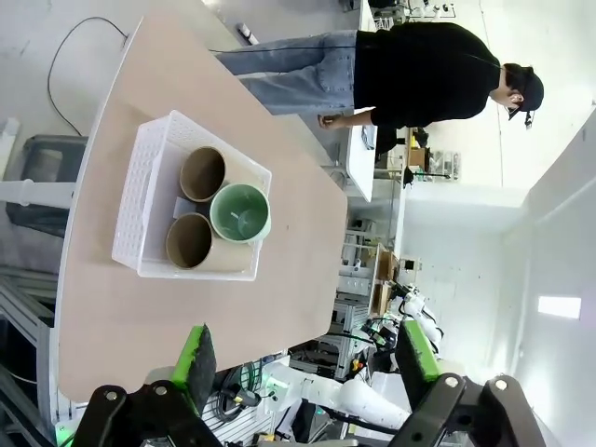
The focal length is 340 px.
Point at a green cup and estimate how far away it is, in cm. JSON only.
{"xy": [239, 212], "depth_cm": 52.1}
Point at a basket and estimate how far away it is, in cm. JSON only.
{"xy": [141, 187], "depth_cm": 41.0}
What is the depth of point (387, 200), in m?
4.35
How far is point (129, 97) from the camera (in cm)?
40.7
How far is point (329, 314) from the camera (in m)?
1.32
